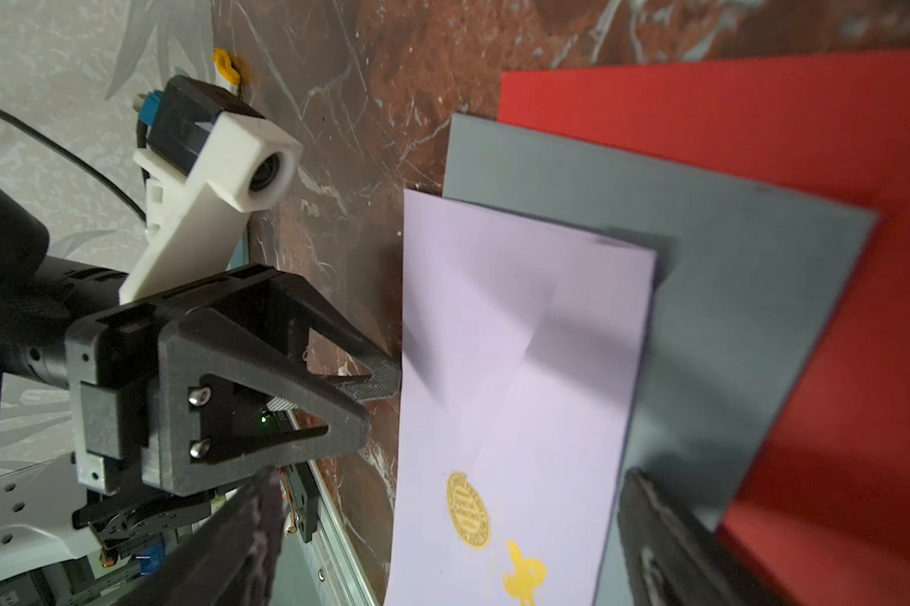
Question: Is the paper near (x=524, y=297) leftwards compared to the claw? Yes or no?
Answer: no

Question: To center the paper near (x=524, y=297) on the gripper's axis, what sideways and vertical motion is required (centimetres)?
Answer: right: 2.3 centimetres, up: 2.5 centimetres

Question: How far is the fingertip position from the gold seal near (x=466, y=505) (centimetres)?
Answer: 7.6 centimetres

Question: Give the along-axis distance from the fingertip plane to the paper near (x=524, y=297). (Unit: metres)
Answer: 0.041 metres

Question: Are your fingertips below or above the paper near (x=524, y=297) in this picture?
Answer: below

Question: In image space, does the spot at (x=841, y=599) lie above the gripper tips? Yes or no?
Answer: no

